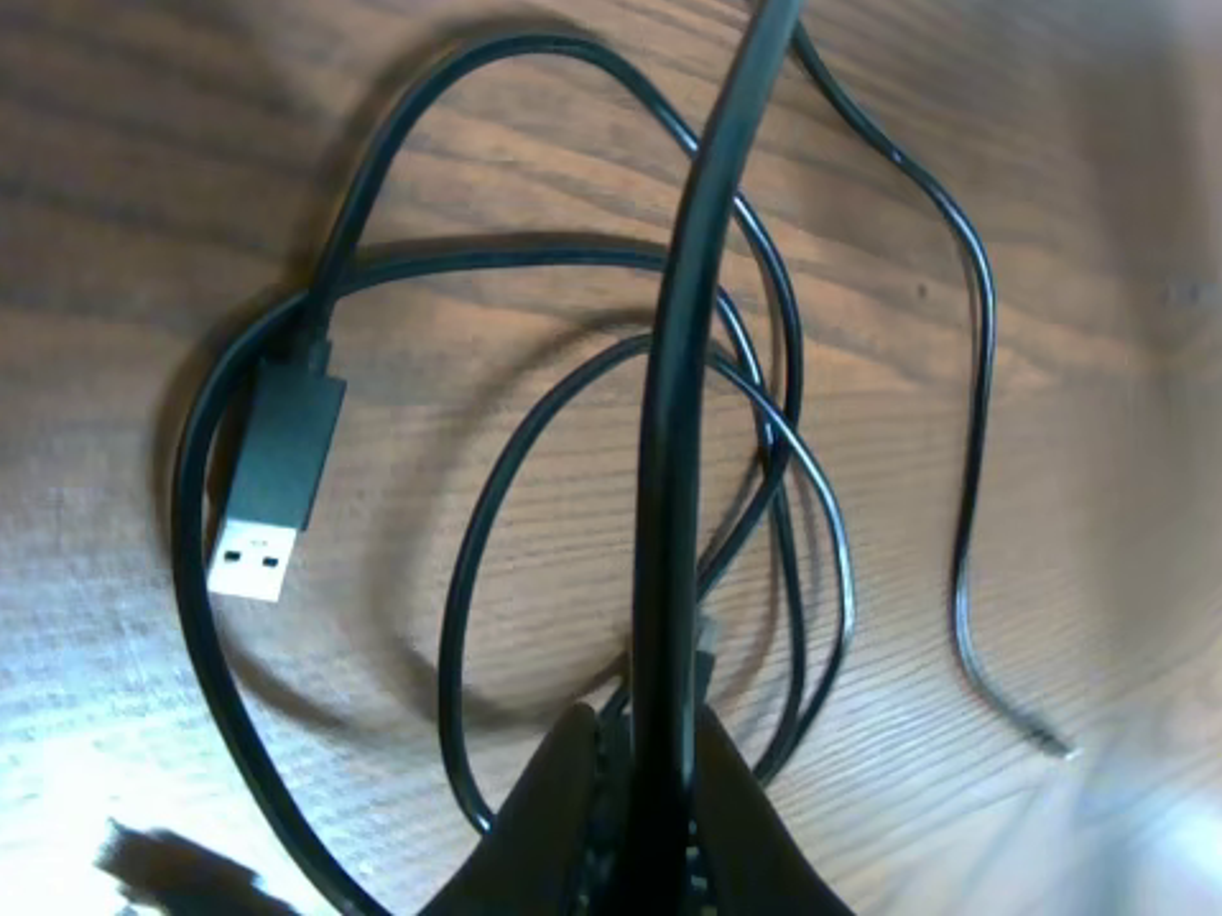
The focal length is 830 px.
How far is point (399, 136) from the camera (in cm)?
14.8
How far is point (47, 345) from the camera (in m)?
0.12
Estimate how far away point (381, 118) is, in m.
0.15
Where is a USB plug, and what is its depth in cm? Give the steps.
Position in the image: (276, 496)
Edges: (244, 598), (317, 321)
Apparent span = √((317 − 244)² + (598 − 321)²) = 286 px
Physical span ≈ 4.9 cm
Distance = focal length × physical span / apparent span = 830 × 4.9 / 286 = 14.2 cm
